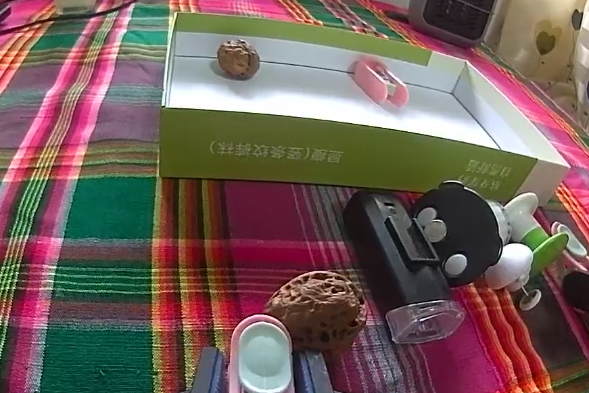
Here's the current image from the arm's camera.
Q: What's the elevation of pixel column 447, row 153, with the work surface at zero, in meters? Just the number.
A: 0.030
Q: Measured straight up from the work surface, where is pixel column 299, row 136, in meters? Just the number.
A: 0.029
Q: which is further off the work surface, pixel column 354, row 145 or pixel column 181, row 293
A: pixel column 354, row 145
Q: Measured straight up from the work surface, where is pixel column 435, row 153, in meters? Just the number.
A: 0.028
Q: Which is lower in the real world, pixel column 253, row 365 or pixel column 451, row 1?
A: pixel column 253, row 365
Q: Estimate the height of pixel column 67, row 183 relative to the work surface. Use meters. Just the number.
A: 0.000
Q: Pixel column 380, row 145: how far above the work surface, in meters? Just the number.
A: 0.029
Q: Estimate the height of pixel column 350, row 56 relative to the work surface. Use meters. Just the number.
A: 0.017
